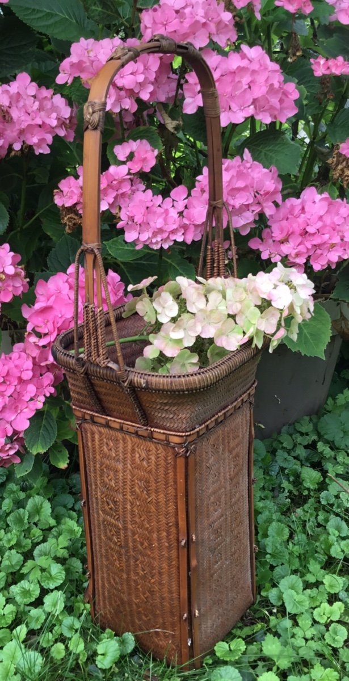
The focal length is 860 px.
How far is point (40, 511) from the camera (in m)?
1.033
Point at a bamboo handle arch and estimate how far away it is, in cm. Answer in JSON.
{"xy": [93, 193], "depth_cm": 71.1}
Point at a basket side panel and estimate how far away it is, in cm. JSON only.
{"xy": [221, 530], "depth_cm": 84.1}
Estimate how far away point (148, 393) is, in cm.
72.2
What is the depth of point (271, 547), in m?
0.984
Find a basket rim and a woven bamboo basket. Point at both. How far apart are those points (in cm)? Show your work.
Basket rim: at (148, 375), depth ≈ 71.0 cm
Woven bamboo basket: at (163, 441), depth ≈ 74.7 cm
Offset in the image plane ≈ 6.0 cm
Depth offset = 74.7 - 71.0 = 3.7 cm
Straight-line distance = sqrt(offset in the image plane^2 + depth offset^2) = sqrt(6.0^2 + 3.7^2) = 7.0 cm
